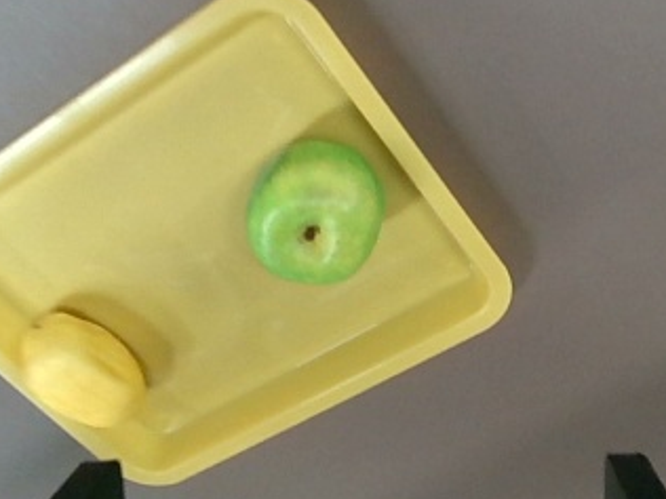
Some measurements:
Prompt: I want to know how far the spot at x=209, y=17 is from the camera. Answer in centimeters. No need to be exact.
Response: 43 cm.

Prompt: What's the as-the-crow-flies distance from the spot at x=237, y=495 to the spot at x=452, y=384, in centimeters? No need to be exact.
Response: 21 cm.

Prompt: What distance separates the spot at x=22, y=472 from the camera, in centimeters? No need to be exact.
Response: 68 cm.

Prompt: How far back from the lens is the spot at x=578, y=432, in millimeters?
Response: 609 mm.

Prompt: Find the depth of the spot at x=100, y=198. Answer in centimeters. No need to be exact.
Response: 53 cm.

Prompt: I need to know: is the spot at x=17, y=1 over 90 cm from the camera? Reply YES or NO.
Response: NO.

